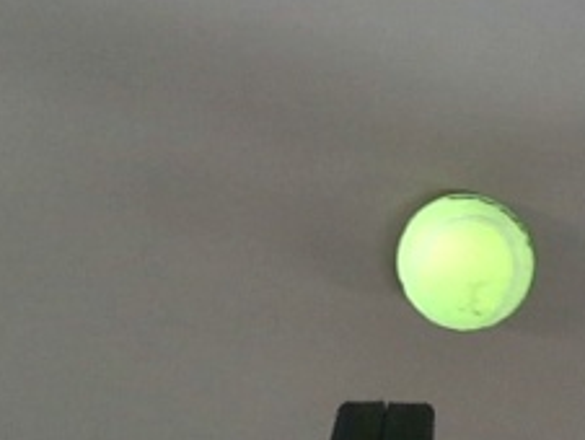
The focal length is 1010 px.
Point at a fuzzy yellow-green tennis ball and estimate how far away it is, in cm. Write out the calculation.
Location: (464, 252)
Edges: (464, 195), (464, 330)
Size in the image = 330 - 195 = 135 px
Real size: about 6.3 cm
Distance from the camera = focal length * real size / size in the image = 1010 * 6.3 / 135 = 47.1 cm
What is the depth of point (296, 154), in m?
0.510
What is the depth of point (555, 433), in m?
0.536
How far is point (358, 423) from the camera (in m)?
0.158
